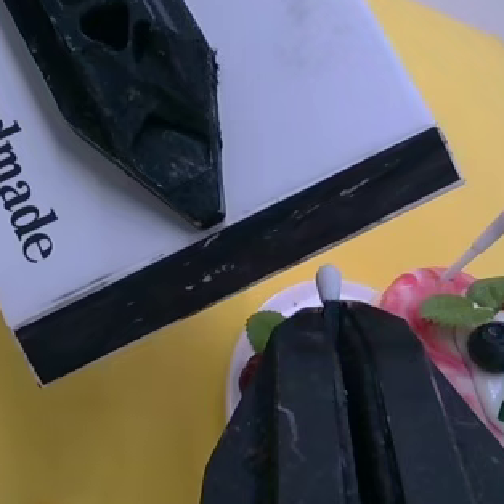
(1) Pushing the match from its left side in the image, would it travel toward the edge or the middle of the photo?
Solution: the edge
(2) Turn this picture through a half turn: is the match then on the right or left of it?
Solution: left
